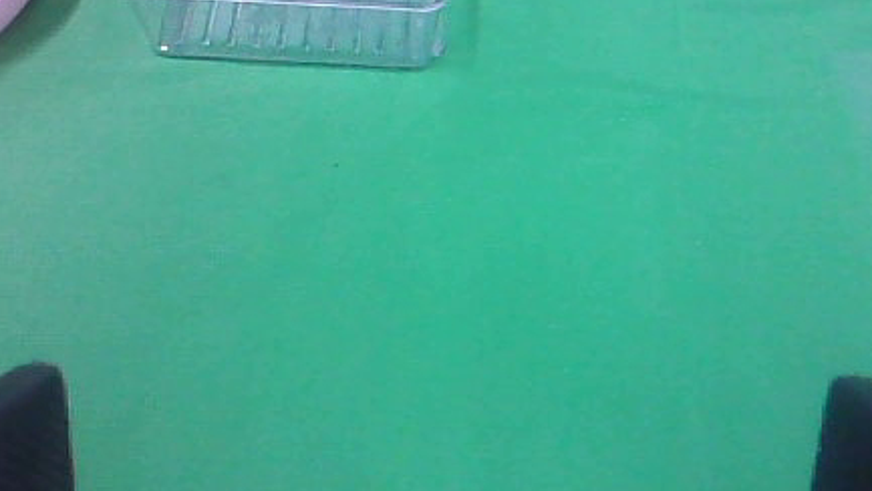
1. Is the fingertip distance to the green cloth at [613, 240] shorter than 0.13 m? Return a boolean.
False
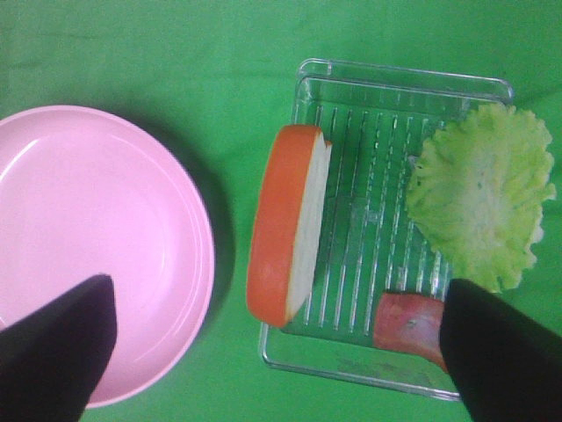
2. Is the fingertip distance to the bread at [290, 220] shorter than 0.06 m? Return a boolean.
False
